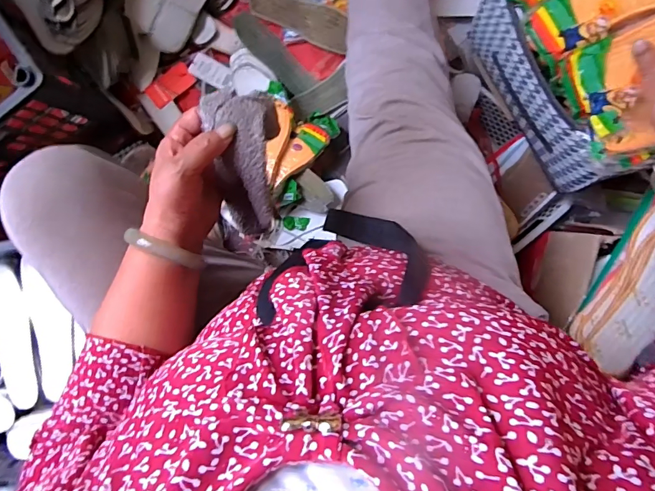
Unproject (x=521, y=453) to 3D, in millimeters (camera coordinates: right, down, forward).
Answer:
(83, 90, 185)

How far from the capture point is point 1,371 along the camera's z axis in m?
0.658

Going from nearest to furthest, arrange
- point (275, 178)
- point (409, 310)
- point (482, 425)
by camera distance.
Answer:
point (482, 425) → point (409, 310) → point (275, 178)

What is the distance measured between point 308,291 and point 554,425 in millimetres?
160

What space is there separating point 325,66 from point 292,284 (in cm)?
62.7

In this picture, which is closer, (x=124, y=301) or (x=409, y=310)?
(x=409, y=310)

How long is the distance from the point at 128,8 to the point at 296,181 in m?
0.430

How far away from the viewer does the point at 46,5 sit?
0.636m

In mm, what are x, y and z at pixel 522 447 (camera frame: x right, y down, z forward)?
(85, 88, 187)

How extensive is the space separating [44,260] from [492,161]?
669 millimetres

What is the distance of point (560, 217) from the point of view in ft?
2.339

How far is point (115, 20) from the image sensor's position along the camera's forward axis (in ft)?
2.442

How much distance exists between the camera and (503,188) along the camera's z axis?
74.3 cm

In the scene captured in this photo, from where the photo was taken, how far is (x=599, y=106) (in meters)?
0.444

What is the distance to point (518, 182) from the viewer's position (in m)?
0.728

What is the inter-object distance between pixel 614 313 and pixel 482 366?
1.217ft

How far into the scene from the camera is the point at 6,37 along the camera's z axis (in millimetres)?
553

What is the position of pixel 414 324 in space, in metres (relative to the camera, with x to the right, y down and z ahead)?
(0.051, 0.047, 0.249)

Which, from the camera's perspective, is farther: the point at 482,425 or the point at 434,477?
the point at 482,425

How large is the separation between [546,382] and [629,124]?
36.0 cm

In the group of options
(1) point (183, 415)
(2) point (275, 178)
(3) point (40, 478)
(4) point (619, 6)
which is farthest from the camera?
(2) point (275, 178)

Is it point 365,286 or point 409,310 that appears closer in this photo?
point 409,310

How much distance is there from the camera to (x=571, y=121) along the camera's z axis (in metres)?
0.485
